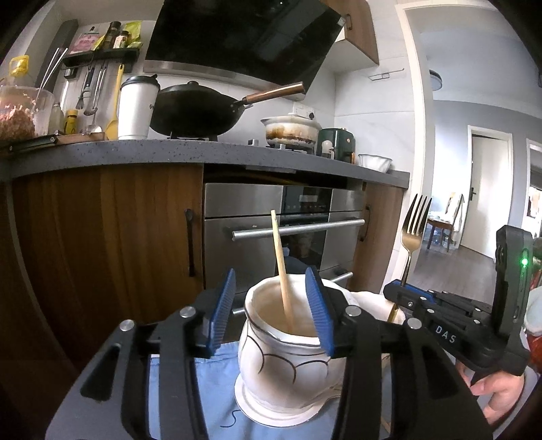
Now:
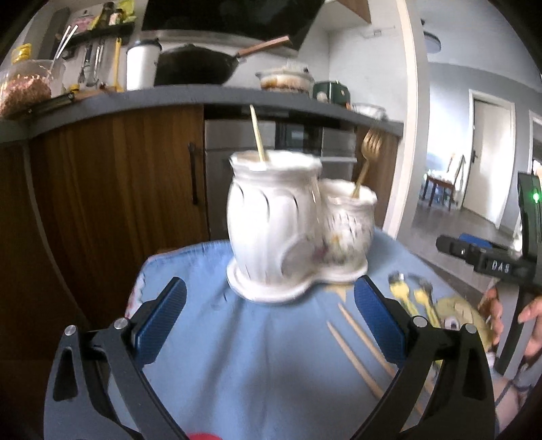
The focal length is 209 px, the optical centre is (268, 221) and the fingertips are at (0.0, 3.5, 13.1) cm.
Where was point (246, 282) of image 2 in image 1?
[257, 406]
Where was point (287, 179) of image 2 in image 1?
[321, 351]
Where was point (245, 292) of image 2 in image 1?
[256, 416]
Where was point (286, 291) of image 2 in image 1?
[300, 414]
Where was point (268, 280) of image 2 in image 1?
[283, 411]
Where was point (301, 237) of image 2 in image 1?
[328, 388]
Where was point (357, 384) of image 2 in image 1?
out of view
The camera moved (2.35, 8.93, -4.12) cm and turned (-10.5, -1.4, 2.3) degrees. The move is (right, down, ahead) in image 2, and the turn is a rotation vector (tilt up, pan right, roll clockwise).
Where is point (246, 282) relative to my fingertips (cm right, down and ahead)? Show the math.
Match in image 1: (257, 406)
Lens distortion: too large to triangulate
Estimated depth: about 21.8 cm
Right of the camera: about -2.4 cm
Down from the camera: about 6.6 cm
From the fingertips = (right, down, depth) - fingertips = (-2.4, 6.6, 21.8) - (0.0, 3.5, 13.1) = (-2.4, 3.1, 8.7) cm
Would closing now pinch that exact spot? no
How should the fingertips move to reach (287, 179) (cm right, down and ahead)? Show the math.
Match in image 1: (321, 351)
Lens distortion: too large to triangulate
Estimated depth: about 16.0 cm
Right of the camera = (x - centre x) * depth / focal length = (287 - 268) * 16.0 / 209 = 1.5 cm
Down from the camera = (y - centre y) * depth / focal length = (179 - 221) * 16.0 / 209 = -3.2 cm
From the fingertips = (right, down, depth) - fingertips = (1.5, -3.2, 16.0) - (0.0, 3.5, 13.1) = (1.5, -6.7, 2.9) cm
Would closing now pinch that exact spot? no
